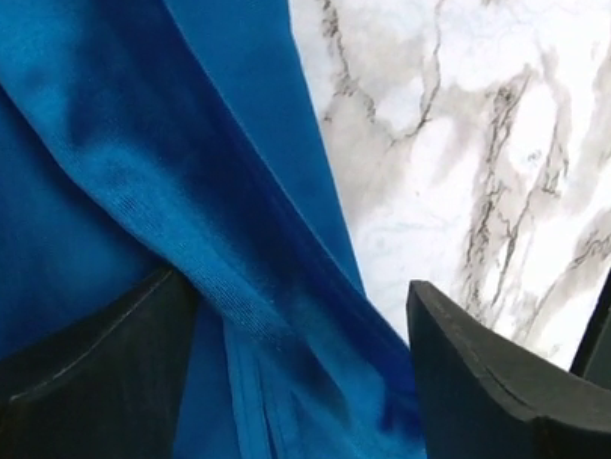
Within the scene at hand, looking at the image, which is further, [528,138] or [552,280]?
[552,280]

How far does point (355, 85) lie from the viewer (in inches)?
6.88

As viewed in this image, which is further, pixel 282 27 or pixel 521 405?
pixel 282 27

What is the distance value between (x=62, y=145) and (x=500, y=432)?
10.9 centimetres

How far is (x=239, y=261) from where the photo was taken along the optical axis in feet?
0.500

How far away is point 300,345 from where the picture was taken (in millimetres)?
165

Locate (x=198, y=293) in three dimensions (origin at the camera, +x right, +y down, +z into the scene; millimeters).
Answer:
(-28, 17, 157)

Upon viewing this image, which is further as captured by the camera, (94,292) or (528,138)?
(528,138)

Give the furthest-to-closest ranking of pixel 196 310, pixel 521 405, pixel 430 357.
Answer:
pixel 196 310, pixel 430 357, pixel 521 405

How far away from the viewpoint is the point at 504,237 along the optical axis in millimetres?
230

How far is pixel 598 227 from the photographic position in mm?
263

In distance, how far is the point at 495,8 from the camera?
0.196 m

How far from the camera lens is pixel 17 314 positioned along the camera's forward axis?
0.140 m

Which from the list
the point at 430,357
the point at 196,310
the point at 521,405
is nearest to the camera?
the point at 521,405

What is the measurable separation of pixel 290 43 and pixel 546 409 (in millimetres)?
116

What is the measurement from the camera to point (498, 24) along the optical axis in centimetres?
19.8

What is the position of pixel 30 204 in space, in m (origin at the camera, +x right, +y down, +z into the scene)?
(-0.063, -0.006, 0.137)

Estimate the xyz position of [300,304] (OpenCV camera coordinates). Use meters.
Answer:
(-0.001, 0.020, 0.162)

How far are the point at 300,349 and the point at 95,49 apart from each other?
93 mm

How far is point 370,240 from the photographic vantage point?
19.4 cm

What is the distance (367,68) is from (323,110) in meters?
0.019

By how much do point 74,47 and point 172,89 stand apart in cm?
2.3

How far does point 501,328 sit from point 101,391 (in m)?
0.193
